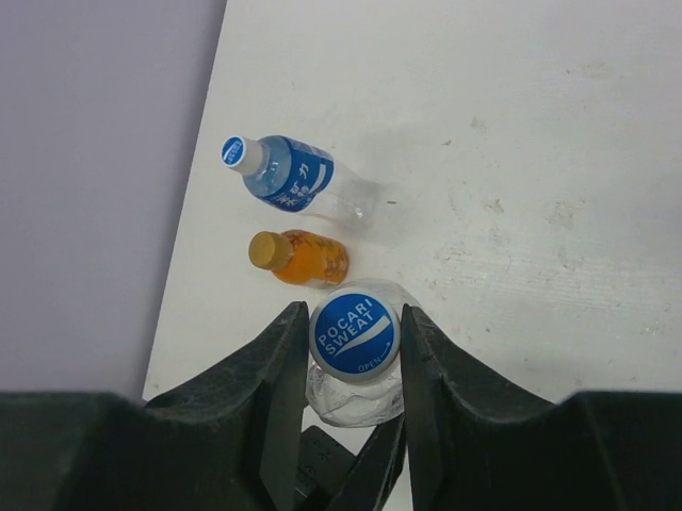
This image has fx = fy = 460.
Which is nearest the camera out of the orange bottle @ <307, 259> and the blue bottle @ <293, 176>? blue bottle
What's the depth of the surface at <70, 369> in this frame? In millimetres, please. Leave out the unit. 680
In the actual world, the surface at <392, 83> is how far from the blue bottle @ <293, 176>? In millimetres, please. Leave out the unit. 229
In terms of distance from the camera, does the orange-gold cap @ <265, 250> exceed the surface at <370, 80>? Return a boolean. false
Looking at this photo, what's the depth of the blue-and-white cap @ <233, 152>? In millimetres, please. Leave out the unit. 398
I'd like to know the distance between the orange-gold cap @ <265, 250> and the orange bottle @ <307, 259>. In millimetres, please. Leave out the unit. 49
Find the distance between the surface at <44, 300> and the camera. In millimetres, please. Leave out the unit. 639
